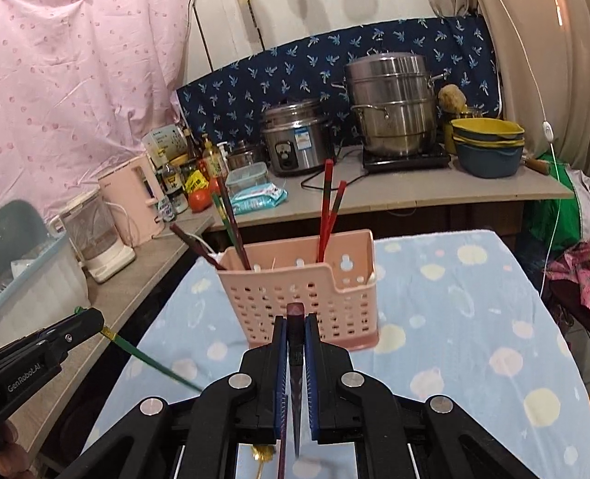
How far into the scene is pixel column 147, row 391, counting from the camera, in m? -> Close to 0.348 m.
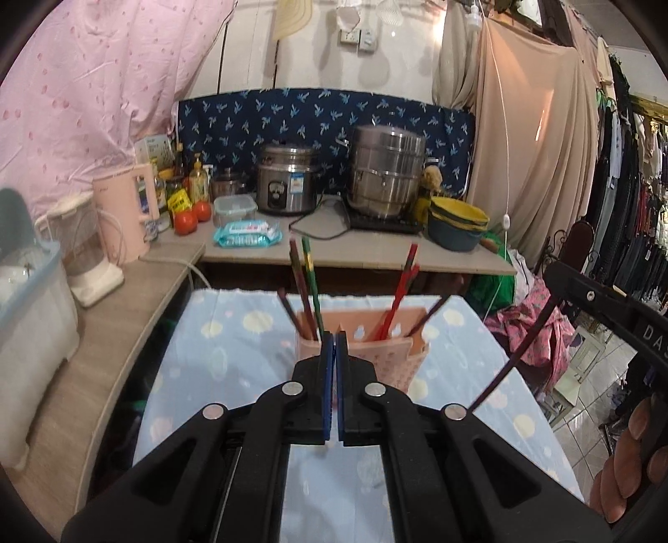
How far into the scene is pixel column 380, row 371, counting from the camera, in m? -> Close to 0.314 m.
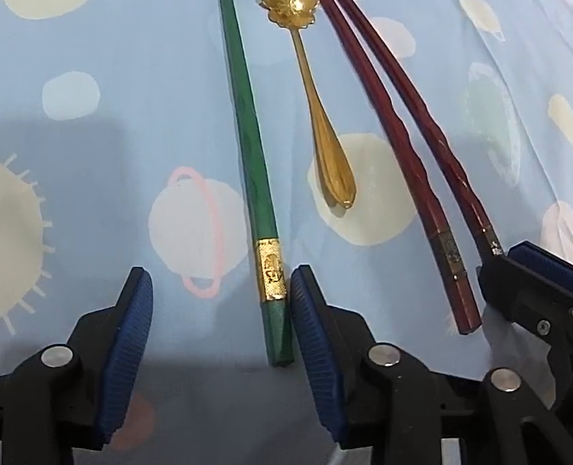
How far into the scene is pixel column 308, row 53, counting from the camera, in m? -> Close to 0.174 m.
